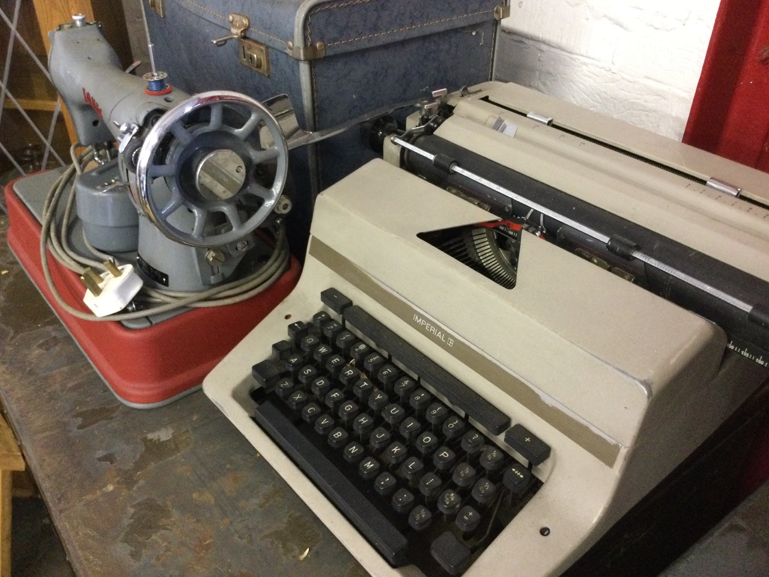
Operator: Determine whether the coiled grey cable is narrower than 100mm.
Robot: Nope.
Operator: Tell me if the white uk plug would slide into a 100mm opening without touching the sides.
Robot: Yep.
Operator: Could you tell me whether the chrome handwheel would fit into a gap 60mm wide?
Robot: Nope.
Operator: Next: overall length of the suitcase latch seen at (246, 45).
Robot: 67mm.
